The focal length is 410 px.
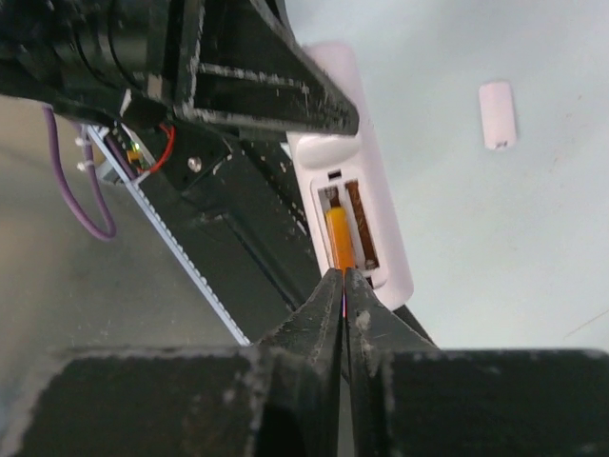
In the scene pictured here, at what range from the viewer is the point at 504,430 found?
2.8 cm

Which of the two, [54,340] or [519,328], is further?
[54,340]

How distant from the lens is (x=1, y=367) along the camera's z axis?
525mm

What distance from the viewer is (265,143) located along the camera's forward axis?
0.434 metres

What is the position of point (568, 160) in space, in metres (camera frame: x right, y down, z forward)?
(0.232, -0.060, 0.337)

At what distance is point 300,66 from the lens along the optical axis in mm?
197

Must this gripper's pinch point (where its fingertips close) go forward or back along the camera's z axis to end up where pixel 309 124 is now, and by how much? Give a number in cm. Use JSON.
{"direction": "forward", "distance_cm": 4.7}

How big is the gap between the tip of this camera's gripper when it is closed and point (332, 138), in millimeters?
81

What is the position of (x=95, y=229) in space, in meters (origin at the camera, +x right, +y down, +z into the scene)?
(-0.186, 0.001, 0.385)

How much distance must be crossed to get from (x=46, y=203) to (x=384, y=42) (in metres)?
0.424

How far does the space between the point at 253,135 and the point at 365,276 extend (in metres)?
0.105

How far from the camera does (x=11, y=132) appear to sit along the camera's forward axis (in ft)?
1.717

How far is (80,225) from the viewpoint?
49.2 cm

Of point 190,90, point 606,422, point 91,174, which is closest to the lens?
point 606,422

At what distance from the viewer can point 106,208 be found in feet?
1.507

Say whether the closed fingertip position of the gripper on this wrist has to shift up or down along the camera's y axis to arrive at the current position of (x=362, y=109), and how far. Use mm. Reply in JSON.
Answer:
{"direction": "up", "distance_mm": 77}

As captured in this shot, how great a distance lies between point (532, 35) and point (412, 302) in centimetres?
26.5

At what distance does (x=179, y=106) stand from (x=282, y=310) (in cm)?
26.0

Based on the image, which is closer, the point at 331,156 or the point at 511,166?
the point at 331,156

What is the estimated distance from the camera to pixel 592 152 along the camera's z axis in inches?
13.02

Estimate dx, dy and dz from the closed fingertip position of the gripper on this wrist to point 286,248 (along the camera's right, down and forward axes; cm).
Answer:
(-3.1, 0.3, 26.6)

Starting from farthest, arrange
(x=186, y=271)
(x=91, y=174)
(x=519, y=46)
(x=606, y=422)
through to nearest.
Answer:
(x=91, y=174) → (x=186, y=271) → (x=519, y=46) → (x=606, y=422)

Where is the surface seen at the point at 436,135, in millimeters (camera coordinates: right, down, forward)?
(123, -87, 372)

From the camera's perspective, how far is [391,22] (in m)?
0.384

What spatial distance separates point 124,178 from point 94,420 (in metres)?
0.483

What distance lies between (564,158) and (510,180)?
0.161ft

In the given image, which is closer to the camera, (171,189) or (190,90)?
(190,90)
